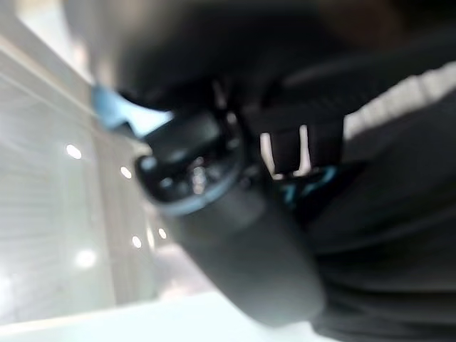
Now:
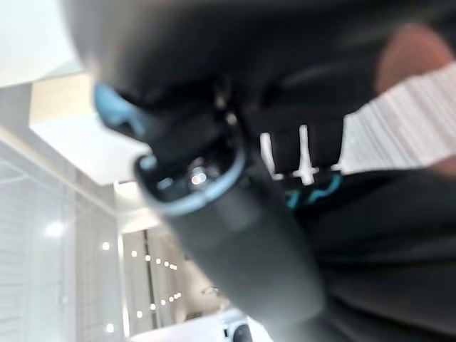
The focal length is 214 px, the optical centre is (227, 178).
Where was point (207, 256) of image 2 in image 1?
on the gripper
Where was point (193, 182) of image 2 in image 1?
moved
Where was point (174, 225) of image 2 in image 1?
on the gripper
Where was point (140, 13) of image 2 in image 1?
on the gripper
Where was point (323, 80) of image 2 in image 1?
on the gripper
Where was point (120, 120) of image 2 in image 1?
on the gripper
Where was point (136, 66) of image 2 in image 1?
on the gripper
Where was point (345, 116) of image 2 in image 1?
on the gripper
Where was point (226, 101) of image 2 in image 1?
on the gripper
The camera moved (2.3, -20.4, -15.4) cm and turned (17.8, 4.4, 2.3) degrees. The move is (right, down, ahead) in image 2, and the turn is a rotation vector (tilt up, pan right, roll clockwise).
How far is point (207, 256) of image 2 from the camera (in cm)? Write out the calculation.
Match in image 1: it moves with the camera, so can't triangulate
Estimated depth ≈ 6.8 cm
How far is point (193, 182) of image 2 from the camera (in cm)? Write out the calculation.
Match in image 1: it moved, so can't triangulate
Estimated depth ≈ 5.6 cm
